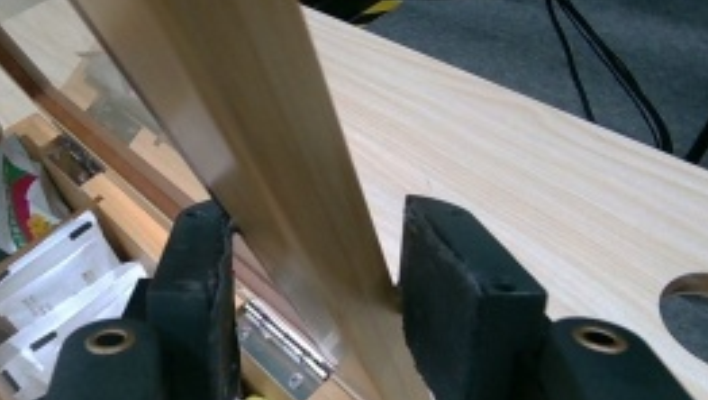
Of the surface at column 439, row 152 and the surface at column 658, row 9, which lies nearer to the camera?
Answer:
the surface at column 439, row 152
the surface at column 206, row 228 vs the surface at column 9, row 271, which is further away
Answer:
the surface at column 9, row 271
Give me the depth of the surface at column 441, row 360. Report lengths in m.
Answer:
0.086m
